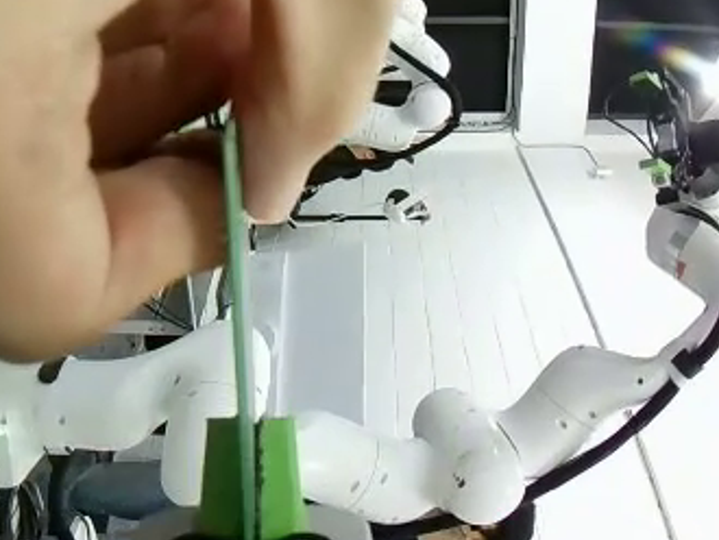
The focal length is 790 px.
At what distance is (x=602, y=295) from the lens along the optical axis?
452.9 centimetres

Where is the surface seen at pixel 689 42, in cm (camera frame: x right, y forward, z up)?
(279.6, 598.4, 182.9)

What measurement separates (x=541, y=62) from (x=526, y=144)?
70.7 centimetres

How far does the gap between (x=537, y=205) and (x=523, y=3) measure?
177.5 cm

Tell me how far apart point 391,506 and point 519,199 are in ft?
15.869

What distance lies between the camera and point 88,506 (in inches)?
40.49

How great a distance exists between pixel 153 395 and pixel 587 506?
2.444m

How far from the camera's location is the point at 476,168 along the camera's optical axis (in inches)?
236.66

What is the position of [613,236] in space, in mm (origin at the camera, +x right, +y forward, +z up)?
(1708, 5096, 208)

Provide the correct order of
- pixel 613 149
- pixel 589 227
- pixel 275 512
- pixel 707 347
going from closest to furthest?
pixel 275 512 < pixel 707 347 < pixel 589 227 < pixel 613 149

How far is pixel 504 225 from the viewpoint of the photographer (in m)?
5.256

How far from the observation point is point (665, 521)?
2.792m

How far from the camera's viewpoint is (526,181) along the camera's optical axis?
586.0 centimetres

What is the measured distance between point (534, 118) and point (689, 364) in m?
5.867

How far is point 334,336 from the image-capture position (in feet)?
7.878

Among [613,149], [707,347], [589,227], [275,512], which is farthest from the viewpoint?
[613,149]

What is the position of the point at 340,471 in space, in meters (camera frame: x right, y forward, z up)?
(-0.018, 0.921, -0.241)

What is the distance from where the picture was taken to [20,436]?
2.848ft

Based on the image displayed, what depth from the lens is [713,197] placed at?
83.3 cm

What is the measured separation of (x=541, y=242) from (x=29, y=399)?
14.767ft

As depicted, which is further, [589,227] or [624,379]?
[589,227]

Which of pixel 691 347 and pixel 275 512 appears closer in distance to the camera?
pixel 275 512
